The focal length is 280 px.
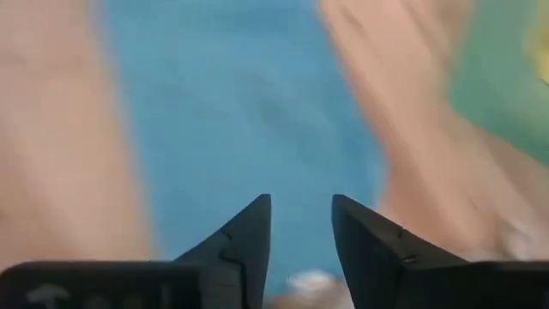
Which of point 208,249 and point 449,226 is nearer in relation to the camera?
point 208,249

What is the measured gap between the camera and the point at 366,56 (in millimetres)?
211

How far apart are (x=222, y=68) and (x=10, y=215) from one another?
0.146 metres

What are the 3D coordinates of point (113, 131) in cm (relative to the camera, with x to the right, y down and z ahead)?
(-9.7, -1.5, 16.6)

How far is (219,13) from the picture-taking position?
0.192m

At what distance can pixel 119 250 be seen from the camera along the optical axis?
0.515 feet

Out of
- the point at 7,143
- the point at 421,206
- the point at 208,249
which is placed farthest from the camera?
the point at 421,206

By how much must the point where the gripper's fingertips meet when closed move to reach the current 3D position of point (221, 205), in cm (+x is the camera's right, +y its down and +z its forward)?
(-4.4, 1.2, 6.3)

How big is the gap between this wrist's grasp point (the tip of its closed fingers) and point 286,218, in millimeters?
73

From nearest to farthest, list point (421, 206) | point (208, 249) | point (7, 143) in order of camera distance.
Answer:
point (208, 249)
point (7, 143)
point (421, 206)

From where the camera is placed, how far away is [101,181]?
0.161 metres

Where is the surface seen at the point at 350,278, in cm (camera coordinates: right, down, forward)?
(2.4, 3.9, 8.8)

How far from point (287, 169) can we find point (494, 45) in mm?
212

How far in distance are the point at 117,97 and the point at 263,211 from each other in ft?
0.443

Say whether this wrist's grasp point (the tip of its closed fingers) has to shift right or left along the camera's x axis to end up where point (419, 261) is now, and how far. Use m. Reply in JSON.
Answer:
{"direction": "right", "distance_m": 0.019}

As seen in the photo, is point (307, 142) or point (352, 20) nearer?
point (307, 142)

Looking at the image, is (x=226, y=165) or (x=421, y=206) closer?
(x=226, y=165)

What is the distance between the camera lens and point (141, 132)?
169mm

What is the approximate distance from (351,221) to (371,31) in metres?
0.183

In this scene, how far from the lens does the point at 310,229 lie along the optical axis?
7.13 inches

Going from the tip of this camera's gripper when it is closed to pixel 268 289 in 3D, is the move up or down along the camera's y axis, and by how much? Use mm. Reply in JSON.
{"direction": "down", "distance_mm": 63}

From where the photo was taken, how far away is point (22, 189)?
0.499 ft

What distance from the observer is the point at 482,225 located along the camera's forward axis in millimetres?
209

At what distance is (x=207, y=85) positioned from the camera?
0.182m

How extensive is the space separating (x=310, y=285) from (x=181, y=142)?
121 millimetres

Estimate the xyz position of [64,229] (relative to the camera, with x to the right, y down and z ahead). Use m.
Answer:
(-0.117, 0.041, 0.153)

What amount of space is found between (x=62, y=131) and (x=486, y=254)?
0.979ft
